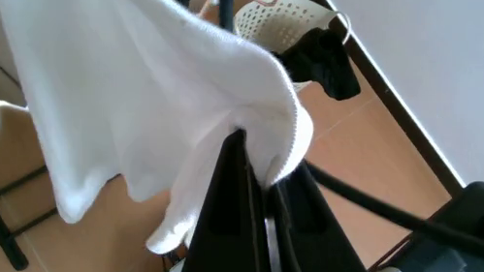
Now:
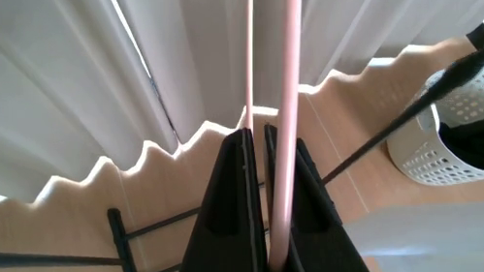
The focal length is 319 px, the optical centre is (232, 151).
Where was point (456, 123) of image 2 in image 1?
[282, 50]
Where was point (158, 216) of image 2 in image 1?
[20, 172]
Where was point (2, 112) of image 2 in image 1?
out of view
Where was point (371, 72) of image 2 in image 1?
[208, 9]
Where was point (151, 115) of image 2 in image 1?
out of view
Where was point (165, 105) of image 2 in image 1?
out of view
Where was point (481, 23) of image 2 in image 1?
out of view
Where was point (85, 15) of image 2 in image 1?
out of view
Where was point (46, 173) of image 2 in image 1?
out of view
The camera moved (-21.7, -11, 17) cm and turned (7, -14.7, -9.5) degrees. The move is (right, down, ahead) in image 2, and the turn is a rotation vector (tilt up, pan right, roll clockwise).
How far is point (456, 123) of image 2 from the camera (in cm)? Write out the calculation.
Match in image 1: (282, 50)
Lens distortion: small
Without the rotation = (282, 50) rotated by (-7, 14.7, 9.5) degrees = (382, 102)
Parallax in x = 382 - 456 = -74 px
Pixels from centre = 382 - 232 = 150 px
Depth = (focal length * move right - pixels from centre * move ahead) / parallax = (319 * (-21.7) - 150 * 17) / (-74) = (-6922.3 - 2550) / (-74) = -9472.3 / (-74) = 128.0 cm
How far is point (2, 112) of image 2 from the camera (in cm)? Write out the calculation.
Match in image 1: out of view, so can't triangulate
Depth by eye ~ 71.4 cm
